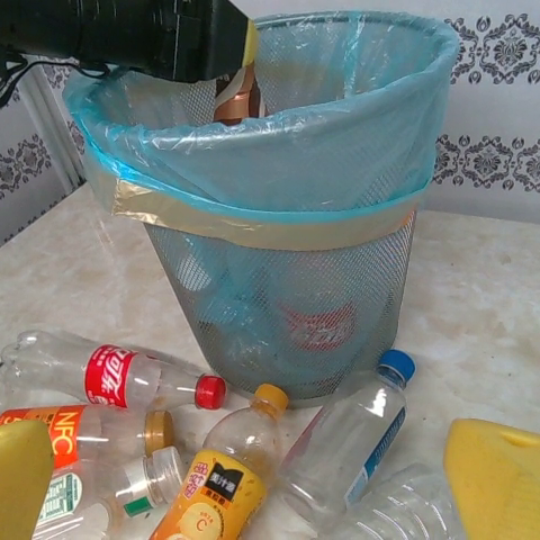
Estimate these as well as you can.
Estimate the left/right move needed to align the gripper with the red label at x=326, y=331. Roughly is fine.
right: 7 centimeters
Compute the distance from the fingertips to the blue-capped bottle. Roughly is fine.
27 centimeters
Give the depth of the red label at x=326, y=331 relative to the camera. Roughly is fine.
36 centimeters
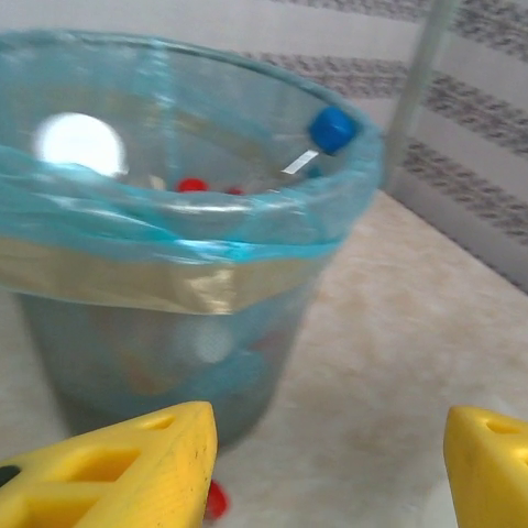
Estimate the left/right move needed to align the gripper with the bin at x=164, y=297. Roughly is fine.
left: 8 centimeters
Compute the distance from the fingertips to the blue cap at x=332, y=129. Roughly is fine.
26 centimeters
Give the depth of the bin relative to the camera. Roughly is fine.
20 centimeters
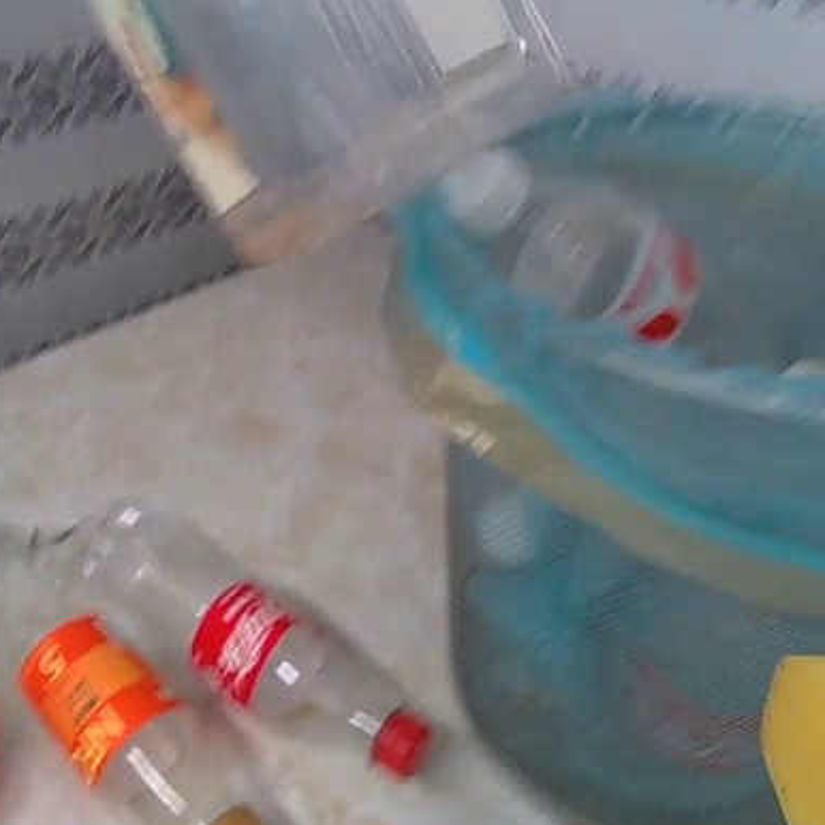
Estimate the left/right move needed to align the gripper with the orange-label bottle. Roughly is fine.
left: 12 centimeters
Give the depth of the orange-label bottle relative to the camera. Roughly is fine.
41 centimeters
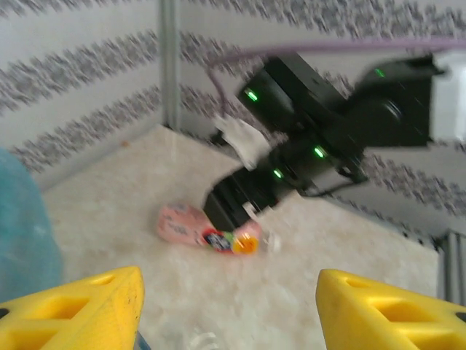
Estimate the left/right move needed to align the gripper with the pink bottle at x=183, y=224. Roughly is fine.
left: 8 centimeters
Give the depth of the pink bottle relative to the camera. Roughly is fine.
47 centimeters
